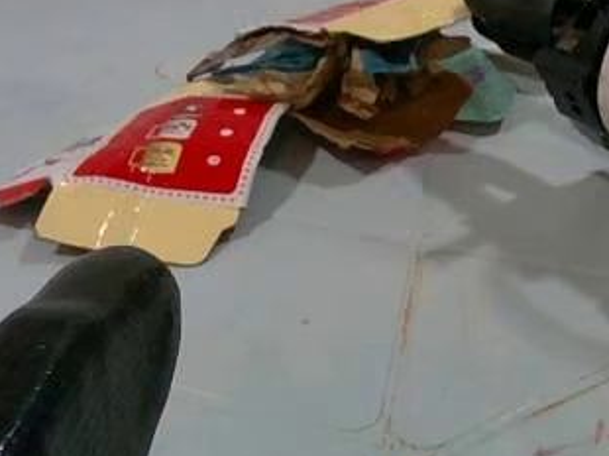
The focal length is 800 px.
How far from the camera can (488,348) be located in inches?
10.17

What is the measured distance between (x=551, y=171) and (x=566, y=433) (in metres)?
0.17

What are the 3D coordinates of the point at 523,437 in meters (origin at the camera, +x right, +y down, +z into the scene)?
(0.063, 0.060, 0.225)

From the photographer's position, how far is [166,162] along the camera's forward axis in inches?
13.53

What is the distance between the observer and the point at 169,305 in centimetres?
10.1

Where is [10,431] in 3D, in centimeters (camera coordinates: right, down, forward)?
(-2.3, 1.6, 6.4)

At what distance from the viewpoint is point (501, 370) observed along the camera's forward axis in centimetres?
24.9

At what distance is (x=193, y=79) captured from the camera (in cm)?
42.6

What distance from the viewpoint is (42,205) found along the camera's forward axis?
0.35 m

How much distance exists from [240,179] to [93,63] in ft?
0.78

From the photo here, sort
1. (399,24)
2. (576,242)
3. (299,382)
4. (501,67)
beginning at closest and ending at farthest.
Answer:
1. (299,382)
2. (576,242)
3. (399,24)
4. (501,67)

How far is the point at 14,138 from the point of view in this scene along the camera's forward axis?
42.4 cm

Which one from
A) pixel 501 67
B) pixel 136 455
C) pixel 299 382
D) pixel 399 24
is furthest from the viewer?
pixel 501 67

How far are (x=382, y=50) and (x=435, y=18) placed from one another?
0.104 feet

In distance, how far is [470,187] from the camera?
0.35 metres

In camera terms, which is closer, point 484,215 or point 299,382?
point 299,382

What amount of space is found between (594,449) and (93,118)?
0.32m

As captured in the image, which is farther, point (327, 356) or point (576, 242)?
point (576, 242)

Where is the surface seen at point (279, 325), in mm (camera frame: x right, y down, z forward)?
(-8, 33, 274)

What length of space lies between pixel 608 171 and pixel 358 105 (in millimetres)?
122

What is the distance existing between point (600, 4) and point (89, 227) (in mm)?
219

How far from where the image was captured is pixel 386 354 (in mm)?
258

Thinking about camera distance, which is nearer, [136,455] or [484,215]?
[136,455]
